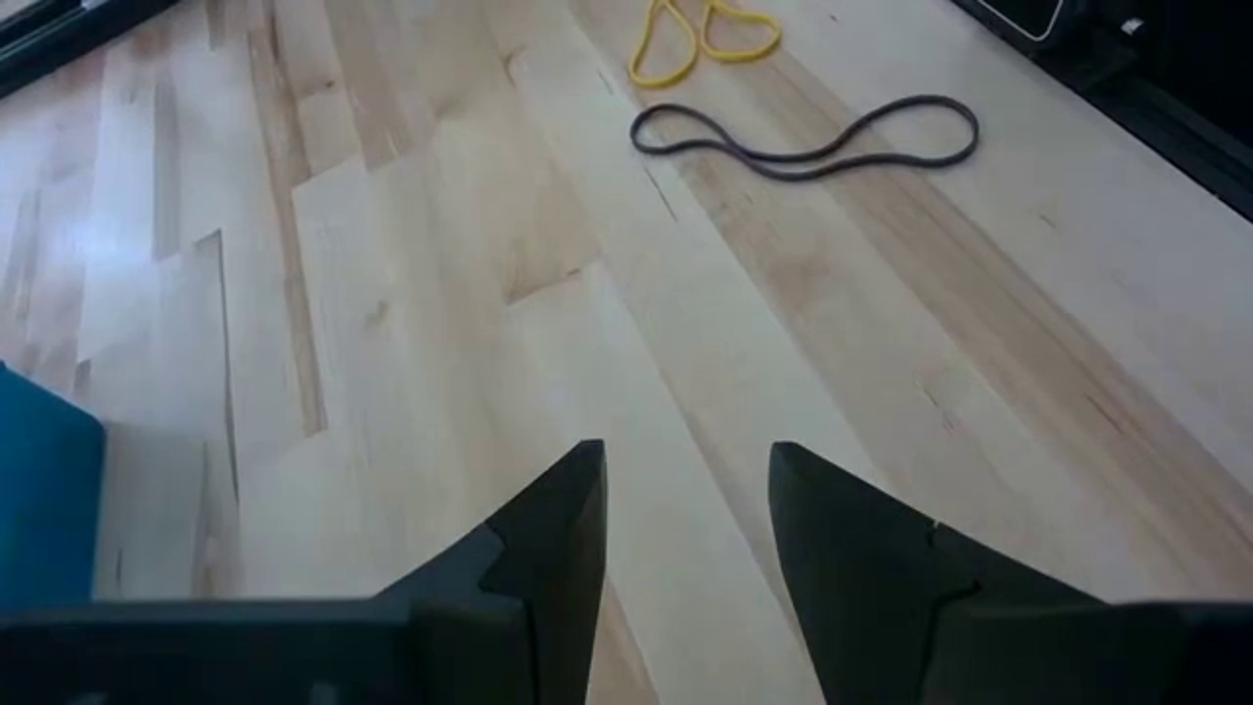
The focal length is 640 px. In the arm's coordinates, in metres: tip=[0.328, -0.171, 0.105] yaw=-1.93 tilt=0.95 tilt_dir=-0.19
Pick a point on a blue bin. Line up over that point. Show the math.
Blue bin: at (49, 431)
Spot straight below the gripper: (740, 595)
Offset right in the image: about -0.280 m
Offset up in the image: about 0.075 m
Image right, in the arm's axes = (cos(yaw), sin(yaw)) = (cos(-1.93), sin(-1.93)) = (-0.352, -0.936)
Image up, in the arm's axes = (-sin(yaw), cos(yaw)) = (0.936, -0.352)
Move = offset right * image right + offset up * image up = -0.280 * (-0.352, -0.936) + 0.075 * (0.936, -0.352) = (0.169, 0.236) m
Goal = tip + move = (0.328, -0.171) + (0.169, 0.236) = (0.497, 0.065) m
Distance to move = sqrt(0.169^2 + 0.236^2) = 0.290 m
Lined up to begin with (within 0.02 m)? 0.290 >= 0.02, so no
